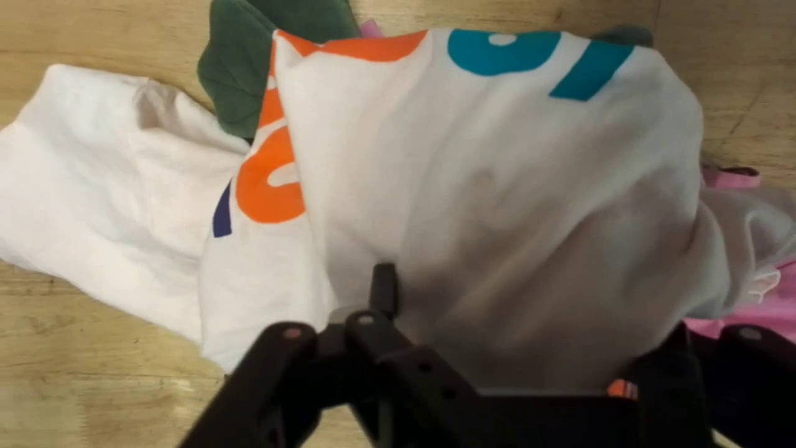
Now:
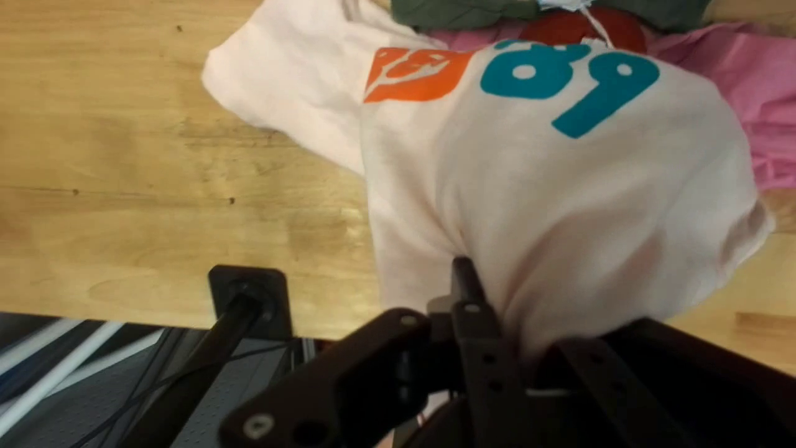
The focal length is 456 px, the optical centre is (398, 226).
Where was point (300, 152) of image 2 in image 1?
[99, 301]
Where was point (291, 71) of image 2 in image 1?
[73, 193]
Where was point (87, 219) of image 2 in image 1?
out of view
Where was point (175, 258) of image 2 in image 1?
out of view
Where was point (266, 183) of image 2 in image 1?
[47, 345]
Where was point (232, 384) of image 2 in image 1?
out of view
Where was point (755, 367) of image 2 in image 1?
on the gripper
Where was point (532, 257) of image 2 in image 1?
moved
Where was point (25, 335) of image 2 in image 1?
out of view
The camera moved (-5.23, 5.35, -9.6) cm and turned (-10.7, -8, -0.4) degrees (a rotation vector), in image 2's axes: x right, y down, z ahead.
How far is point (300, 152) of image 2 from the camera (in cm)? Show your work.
Same point in image 1: (99, 301)
Lens distortion: small
Corrected for the turn = (99, 301) rotated by (10.7, 8, 0.4) degrees = (186, 211)
Parallax in x = 186 - 300 = -114 px
Pixels from centre = 186 - 398 = -212 px
Depth = (focal length * move right - pixels from centre * move ahead) / parallax = (456 * (-5.23) - (-212) * (-9.6)) / (-114) = (-2384.88 - 2035.2) / (-114) = -4420.08 / (-114) = 38.8 cm
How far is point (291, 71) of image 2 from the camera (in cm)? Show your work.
Same point in image 1: (73, 193)
Lens distortion: small
Corrected for the turn = (73, 193) rotated by (10.7, 8, 0.4) degrees = (153, 110)
Parallax in x = 153 - 291 = -138 px
Pixels from centre = 153 - 398 = -245 px
Depth = (focal length * move right - pixels from centre * move ahead) / parallax = (456 * (-5.23) - (-245) * (-9.6)) / (-138) = (-2384.88 - 2352) / (-138) = -4736.88 / (-138) = 34.3 cm
